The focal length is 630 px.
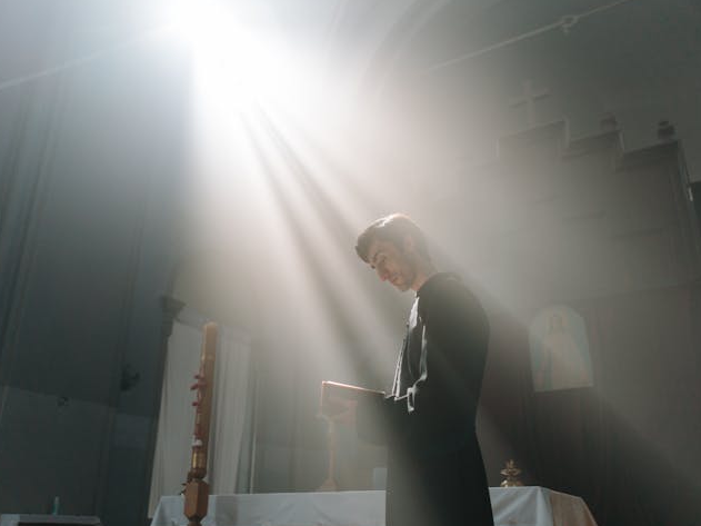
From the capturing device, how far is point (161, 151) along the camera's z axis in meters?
5.72

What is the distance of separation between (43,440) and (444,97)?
818 centimetres

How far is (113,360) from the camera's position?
15.3 ft

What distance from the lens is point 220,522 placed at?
3222mm

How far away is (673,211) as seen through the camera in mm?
6799

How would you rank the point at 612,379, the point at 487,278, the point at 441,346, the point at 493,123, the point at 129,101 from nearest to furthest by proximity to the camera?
the point at 441,346 → the point at 129,101 → the point at 612,379 → the point at 487,278 → the point at 493,123

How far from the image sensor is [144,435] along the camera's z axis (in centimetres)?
486

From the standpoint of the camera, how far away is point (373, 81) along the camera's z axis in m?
8.35

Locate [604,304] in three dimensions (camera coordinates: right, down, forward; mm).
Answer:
(2749, 444, 6827)

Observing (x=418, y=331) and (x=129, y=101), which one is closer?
(x=418, y=331)

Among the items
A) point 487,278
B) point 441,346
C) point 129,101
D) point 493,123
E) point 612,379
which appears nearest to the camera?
point 441,346

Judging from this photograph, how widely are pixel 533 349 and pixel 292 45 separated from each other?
14.9ft

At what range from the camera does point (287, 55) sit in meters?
7.48

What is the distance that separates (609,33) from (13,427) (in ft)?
30.7

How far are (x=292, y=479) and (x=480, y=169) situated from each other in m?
4.50

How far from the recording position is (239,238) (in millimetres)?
6375

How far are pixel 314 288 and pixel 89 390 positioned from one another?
3.33 meters

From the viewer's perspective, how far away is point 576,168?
25.2ft

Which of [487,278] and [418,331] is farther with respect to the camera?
[487,278]

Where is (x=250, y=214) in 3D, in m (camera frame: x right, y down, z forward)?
(-1.05, -0.51, 6.64)

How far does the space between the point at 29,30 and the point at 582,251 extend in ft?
19.2

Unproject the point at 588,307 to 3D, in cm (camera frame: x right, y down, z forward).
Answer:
(260, 49, 691)
